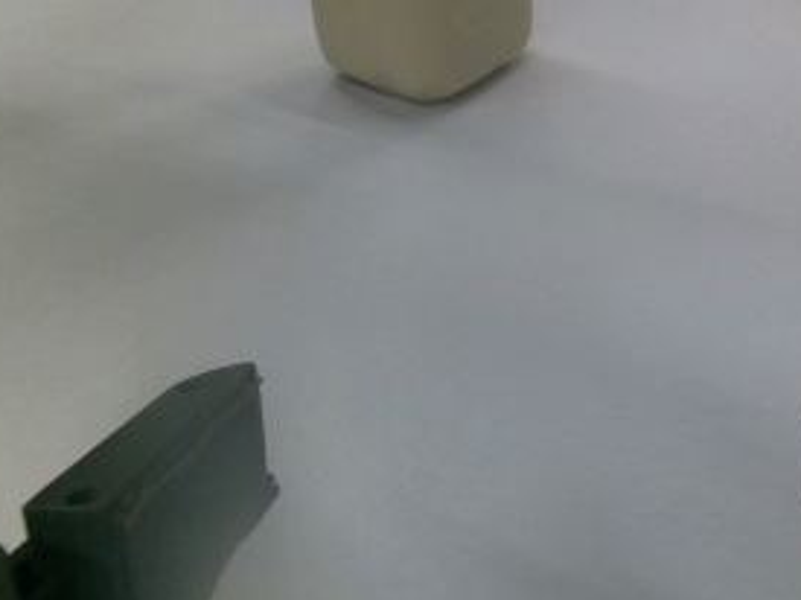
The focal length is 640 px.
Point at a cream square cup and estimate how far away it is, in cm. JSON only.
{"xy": [415, 48], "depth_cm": 25.2}
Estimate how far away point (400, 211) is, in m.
0.23
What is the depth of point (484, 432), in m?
0.16
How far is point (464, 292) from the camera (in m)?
0.20
